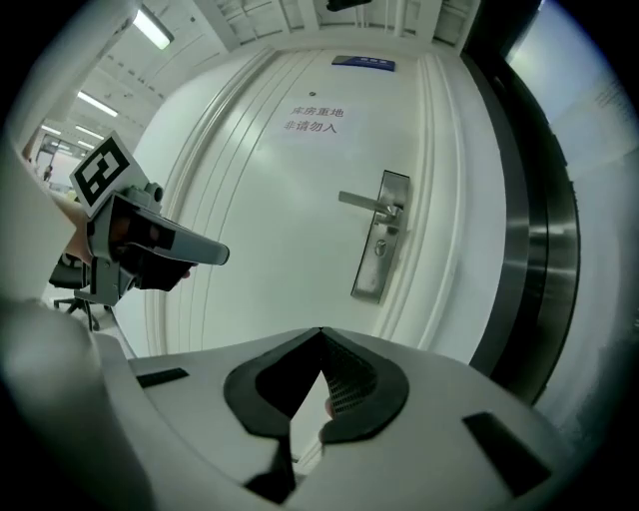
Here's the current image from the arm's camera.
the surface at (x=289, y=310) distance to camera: 376 millimeters.
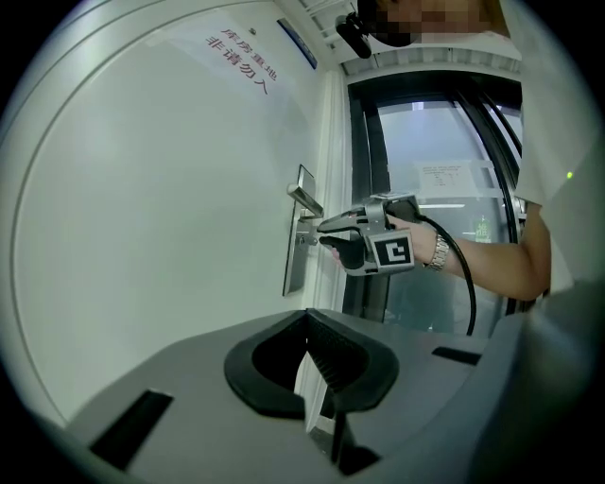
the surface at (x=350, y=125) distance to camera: 715 millimeters.
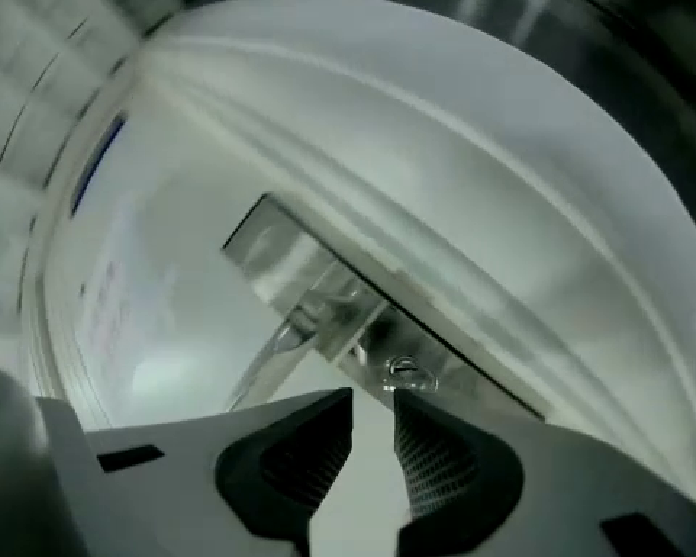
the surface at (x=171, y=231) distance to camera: 220 millimeters.
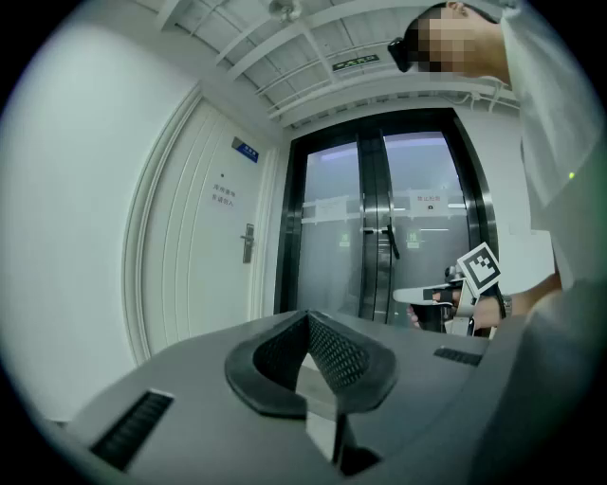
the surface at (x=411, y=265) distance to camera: 938 millimeters.
